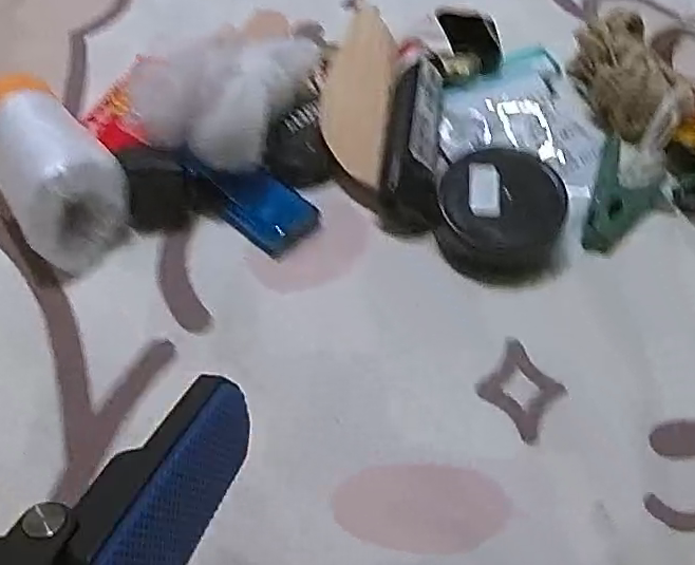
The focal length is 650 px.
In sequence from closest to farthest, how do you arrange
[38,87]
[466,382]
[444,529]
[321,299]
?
[444,529]
[466,382]
[321,299]
[38,87]

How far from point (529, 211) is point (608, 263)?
0.125 feet

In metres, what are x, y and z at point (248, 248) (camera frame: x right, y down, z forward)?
(-0.036, -0.011, 0.233)

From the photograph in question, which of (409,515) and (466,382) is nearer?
(409,515)

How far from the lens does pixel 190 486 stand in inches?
3.78

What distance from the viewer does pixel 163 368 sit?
202 millimetres

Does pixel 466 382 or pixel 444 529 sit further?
pixel 466 382

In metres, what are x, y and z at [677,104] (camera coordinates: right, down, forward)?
(0.143, -0.078, 0.250)

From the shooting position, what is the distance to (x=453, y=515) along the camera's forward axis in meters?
0.171

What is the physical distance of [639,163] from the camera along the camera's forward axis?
24.4cm

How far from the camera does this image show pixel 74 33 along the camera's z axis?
32.7 centimetres

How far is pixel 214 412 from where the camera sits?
0.343 ft

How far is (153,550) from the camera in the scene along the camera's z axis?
84 mm

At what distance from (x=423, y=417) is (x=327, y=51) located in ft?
0.658

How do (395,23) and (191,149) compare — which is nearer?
(191,149)

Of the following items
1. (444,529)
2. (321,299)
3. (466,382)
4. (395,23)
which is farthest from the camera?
(395,23)

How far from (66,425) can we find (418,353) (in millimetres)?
116

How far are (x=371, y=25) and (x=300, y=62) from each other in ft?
0.122

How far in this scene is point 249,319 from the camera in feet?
0.701

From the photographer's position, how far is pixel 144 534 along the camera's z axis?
82 millimetres

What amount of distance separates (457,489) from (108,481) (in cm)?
11.3

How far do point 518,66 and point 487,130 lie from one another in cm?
5.1

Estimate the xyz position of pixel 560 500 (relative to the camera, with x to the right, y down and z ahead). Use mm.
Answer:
(57, 64, 172)
